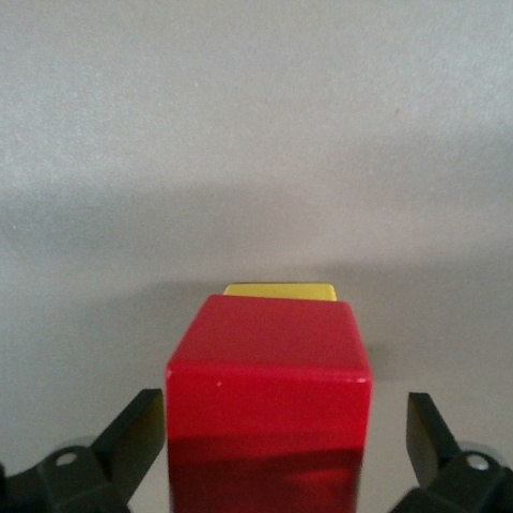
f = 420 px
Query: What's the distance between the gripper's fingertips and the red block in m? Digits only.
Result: 0.063
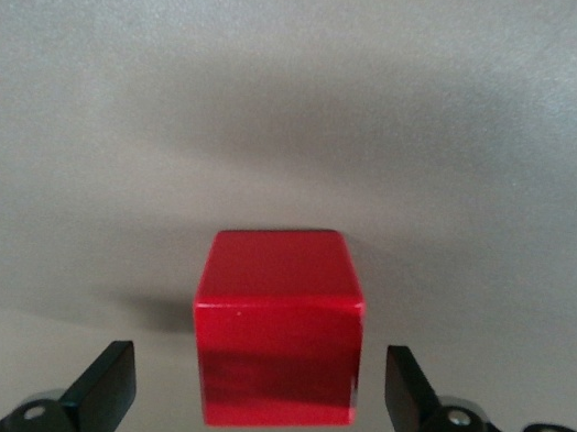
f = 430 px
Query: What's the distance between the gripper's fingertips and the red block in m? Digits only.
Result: 0.056
